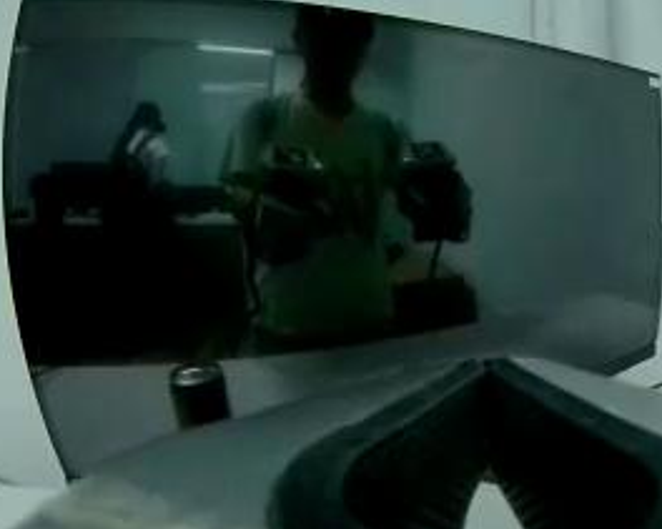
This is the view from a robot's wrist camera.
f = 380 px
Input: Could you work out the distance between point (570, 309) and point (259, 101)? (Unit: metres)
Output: 0.333 metres
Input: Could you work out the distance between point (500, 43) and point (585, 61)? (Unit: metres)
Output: 0.103 metres
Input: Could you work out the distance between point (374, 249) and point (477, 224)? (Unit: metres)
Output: 0.087 metres
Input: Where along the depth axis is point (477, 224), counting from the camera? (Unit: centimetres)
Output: 29.0 centimetres
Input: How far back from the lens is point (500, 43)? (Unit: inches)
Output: 10.0 inches
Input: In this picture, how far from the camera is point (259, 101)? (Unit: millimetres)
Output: 248 millimetres
